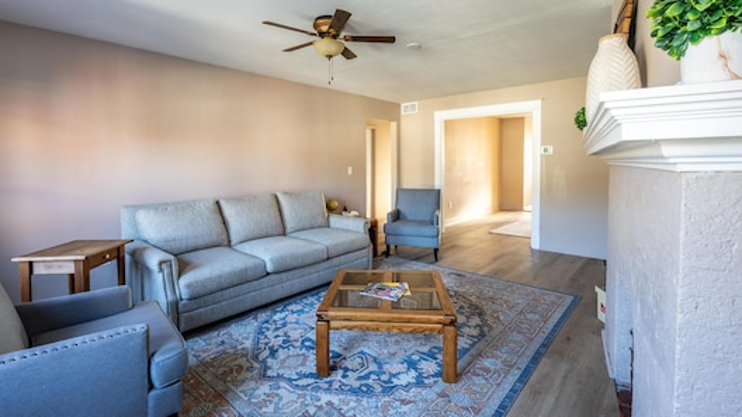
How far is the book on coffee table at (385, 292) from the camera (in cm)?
227.3
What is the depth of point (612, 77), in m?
1.211
